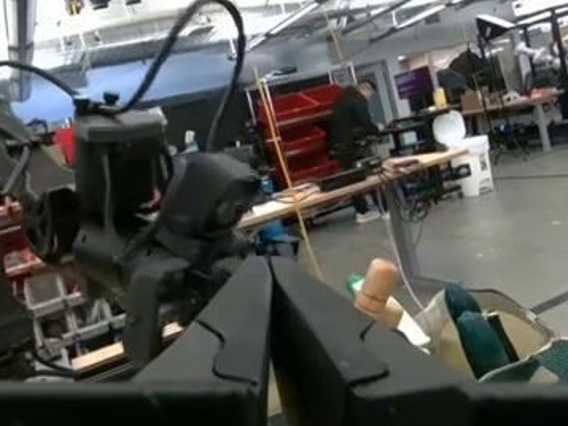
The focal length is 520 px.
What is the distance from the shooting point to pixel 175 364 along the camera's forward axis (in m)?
0.061

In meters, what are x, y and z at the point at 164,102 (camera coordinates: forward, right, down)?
(4.706, -1.145, -1.054)

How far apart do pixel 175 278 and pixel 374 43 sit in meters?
5.331

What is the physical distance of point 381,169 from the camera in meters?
3.063

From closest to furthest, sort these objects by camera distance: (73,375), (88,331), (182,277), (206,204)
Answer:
(182,277)
(206,204)
(73,375)
(88,331)

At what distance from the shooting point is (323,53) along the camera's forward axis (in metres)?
5.162

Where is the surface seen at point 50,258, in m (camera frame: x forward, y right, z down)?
(0.396, -0.192, 0.038)

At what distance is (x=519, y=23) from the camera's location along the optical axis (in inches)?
209.29

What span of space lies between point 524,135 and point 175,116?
3.717 m

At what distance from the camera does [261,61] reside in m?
4.994

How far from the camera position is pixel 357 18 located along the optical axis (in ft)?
17.044

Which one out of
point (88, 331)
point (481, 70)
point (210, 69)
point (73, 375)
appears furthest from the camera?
point (481, 70)

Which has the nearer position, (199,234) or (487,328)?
(487,328)

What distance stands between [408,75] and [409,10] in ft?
2.244

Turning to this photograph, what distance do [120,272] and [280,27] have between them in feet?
16.293

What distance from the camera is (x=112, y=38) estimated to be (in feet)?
14.727

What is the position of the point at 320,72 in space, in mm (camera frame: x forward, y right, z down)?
(5143, 349, -1417)

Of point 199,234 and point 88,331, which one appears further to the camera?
point 88,331

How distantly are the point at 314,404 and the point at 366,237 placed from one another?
4391 mm

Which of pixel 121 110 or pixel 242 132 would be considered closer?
pixel 121 110

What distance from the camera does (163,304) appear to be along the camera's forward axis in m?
0.273

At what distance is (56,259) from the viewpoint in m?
0.397

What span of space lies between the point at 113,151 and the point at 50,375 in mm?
521
